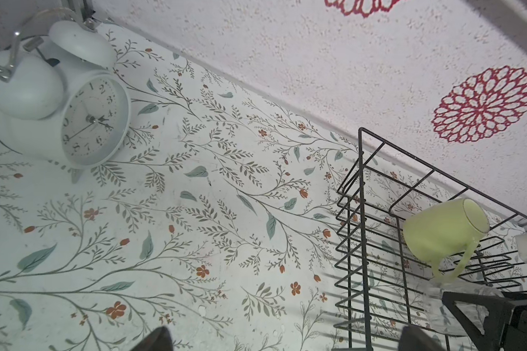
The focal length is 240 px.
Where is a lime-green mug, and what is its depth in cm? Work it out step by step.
Location: (448, 228)
Edges: (420, 259), (477, 204)
Span in pixels = √((477 − 420)² + (259 − 204)²) = 79 px
Actual span ≈ 12.2 cm
Distance from the camera = focal length × actual span ÷ span in pixels = 240 × 12.2 ÷ 79 = 37.1 cm
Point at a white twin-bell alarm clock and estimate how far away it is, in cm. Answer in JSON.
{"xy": [58, 108], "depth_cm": 20.5}
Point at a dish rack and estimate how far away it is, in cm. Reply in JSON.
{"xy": [383, 279], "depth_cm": 38.5}
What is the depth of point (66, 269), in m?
0.24
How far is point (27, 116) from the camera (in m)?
0.19
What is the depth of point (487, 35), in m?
0.38
